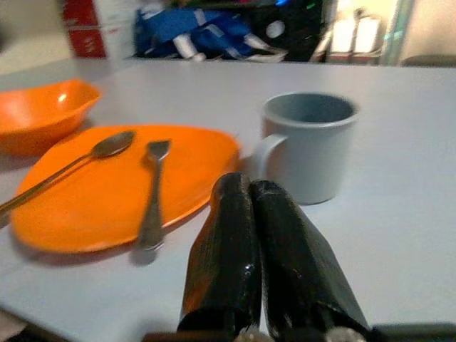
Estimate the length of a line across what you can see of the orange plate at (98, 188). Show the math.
Physical size ≈ 22.1 cm
Endpoints: (11, 216), (237, 145)
Apparent size = √((237 − 11)² + (216 − 145)²) = 237 px
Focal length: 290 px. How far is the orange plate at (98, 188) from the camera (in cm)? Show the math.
Depth = focal length × physical size / apparent size = 290 × 22.1 / 237 = 27.0 cm
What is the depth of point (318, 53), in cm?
101.6
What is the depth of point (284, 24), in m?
0.933
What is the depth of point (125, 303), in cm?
18.5
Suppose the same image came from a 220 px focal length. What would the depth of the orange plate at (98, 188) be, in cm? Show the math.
Depth = focal length × physical size / apparent size = 220 × 22.1 / 237 = 20.5 cm
